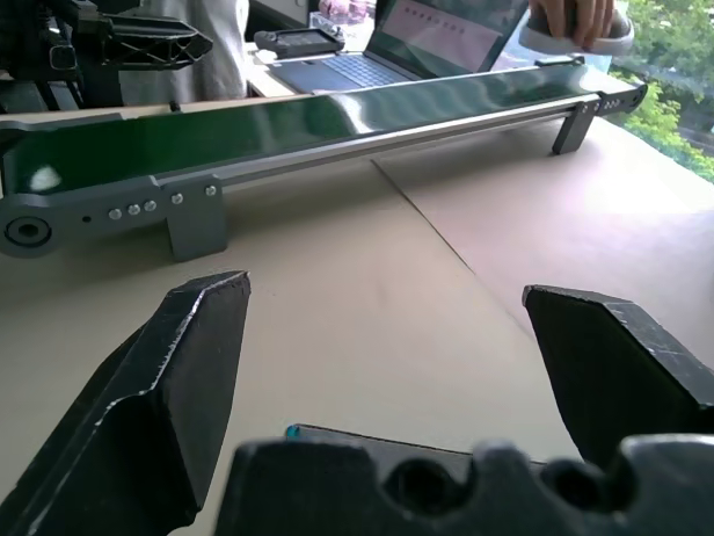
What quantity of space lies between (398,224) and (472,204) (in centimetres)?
9.2

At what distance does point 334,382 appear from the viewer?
0.283m

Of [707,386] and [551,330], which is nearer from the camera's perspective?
[707,386]

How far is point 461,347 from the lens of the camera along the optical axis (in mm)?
320

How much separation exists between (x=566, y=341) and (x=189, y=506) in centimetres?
7.1

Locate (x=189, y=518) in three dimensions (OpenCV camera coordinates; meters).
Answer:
(-0.025, 0.037, 0.068)

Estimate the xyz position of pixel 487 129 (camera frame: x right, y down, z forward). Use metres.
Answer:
(0.136, -0.144, 0.476)

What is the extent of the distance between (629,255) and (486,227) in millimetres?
137

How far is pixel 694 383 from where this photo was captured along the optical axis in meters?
0.061

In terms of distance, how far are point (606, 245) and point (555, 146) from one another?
18.7 cm

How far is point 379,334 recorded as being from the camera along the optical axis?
32.0cm

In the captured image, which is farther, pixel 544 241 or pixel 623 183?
pixel 623 183

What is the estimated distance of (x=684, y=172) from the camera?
0.585m

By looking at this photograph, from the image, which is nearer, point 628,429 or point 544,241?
point 628,429

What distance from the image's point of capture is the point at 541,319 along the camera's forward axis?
0.099 m

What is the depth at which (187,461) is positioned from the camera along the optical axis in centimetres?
6.3

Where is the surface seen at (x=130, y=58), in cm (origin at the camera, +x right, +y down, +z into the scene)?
(-15.3, -14.2, 30.8)

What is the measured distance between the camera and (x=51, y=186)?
10.49 inches

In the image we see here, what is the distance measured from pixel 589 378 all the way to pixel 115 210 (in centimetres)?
27.5

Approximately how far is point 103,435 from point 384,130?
383 millimetres

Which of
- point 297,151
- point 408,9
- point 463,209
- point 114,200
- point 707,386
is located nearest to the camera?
point 707,386

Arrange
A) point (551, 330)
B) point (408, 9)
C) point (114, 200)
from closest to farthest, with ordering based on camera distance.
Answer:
1. point (551, 330)
2. point (114, 200)
3. point (408, 9)

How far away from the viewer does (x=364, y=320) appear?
328 mm
